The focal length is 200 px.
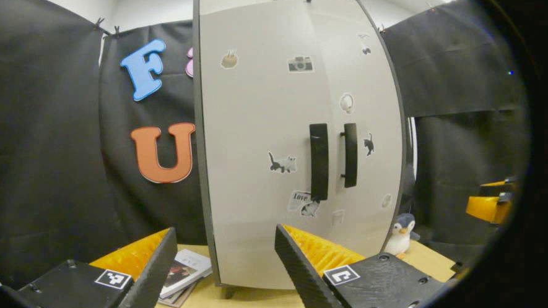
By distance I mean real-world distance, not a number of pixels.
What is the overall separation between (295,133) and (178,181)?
702 millimetres

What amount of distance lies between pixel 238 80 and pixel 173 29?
2.630 ft

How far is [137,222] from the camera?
80.1 cm

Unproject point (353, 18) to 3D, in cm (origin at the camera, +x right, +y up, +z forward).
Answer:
(24.4, 39.0, 38.0)

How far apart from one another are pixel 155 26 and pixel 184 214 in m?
1.16

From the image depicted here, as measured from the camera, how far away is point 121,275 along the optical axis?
54mm

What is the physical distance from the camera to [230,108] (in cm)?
36.7

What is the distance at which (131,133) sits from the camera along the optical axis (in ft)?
2.49

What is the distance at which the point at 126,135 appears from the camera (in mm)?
744

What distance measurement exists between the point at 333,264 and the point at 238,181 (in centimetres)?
30.9

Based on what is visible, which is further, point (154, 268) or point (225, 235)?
point (225, 235)

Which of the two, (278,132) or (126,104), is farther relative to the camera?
(126,104)

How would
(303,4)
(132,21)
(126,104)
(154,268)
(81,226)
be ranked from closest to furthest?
(154,268), (303,4), (81,226), (126,104), (132,21)

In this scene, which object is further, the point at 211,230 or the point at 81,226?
the point at 81,226

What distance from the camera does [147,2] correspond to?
2.765ft

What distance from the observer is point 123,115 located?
72.5cm

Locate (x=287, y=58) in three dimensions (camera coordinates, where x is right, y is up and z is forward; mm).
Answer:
(37, 219, 363)

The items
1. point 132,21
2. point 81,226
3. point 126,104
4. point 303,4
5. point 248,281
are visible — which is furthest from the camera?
point 132,21

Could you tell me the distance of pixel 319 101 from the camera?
37.5 cm

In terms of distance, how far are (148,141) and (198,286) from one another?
0.75 meters

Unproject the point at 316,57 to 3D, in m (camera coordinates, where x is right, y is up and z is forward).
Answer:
(0.101, 0.226, 0.368)

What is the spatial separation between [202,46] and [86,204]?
85.0cm

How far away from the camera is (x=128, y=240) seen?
2.538 ft
